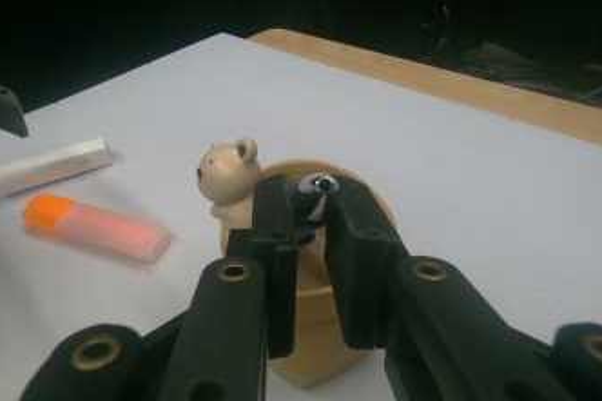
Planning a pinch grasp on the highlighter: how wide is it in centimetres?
3 cm.

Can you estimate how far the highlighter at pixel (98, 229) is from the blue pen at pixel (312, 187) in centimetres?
21 cm.

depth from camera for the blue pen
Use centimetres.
10 cm.

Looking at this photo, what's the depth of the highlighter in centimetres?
26 cm.

